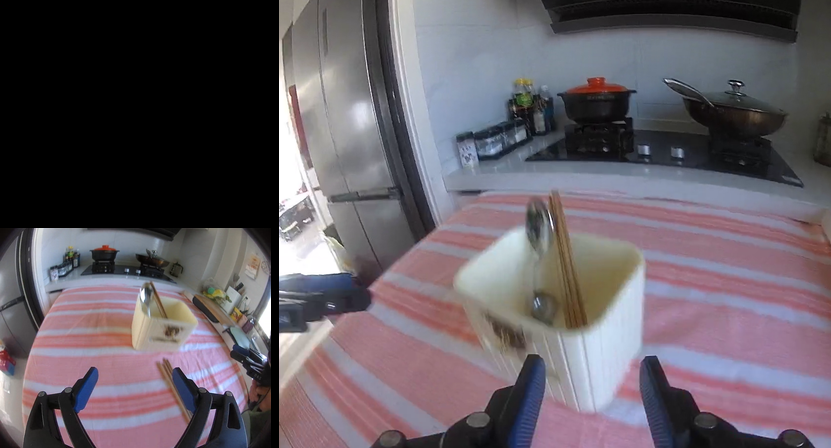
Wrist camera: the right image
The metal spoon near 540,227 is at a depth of thirty-four centimetres.
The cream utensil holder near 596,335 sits twenty-one centimetres from the camera.
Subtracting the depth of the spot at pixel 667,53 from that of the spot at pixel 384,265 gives thirty-two centimetres.
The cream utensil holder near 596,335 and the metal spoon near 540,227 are sixteen centimetres apart.
